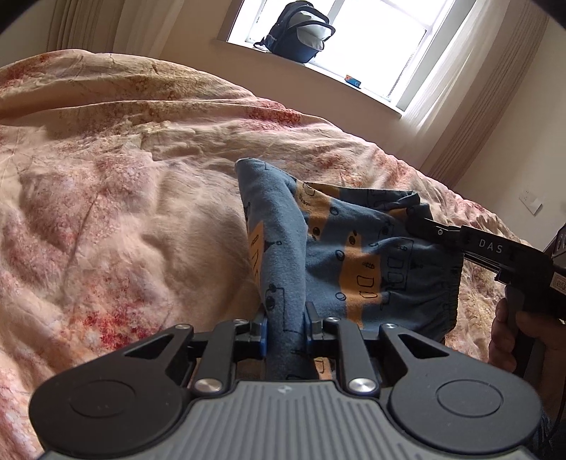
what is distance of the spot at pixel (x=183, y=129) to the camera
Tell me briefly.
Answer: About 305 mm from the camera.
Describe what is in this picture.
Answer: A black gripper is over a bed with a pink and beige patterned cover, holding up a dark blue garment with orange cartoon prints, with a backpack on the windowsill behind and a hand at the right edge.
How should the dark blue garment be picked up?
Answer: Pinch a fold and lift gently.
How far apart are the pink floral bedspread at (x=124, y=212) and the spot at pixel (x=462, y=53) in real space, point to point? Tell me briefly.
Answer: Around 1938 mm.
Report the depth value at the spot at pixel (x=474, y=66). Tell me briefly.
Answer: Close to 1054 mm.
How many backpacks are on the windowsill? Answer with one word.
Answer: One
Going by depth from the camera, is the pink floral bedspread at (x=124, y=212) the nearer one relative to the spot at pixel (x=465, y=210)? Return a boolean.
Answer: True
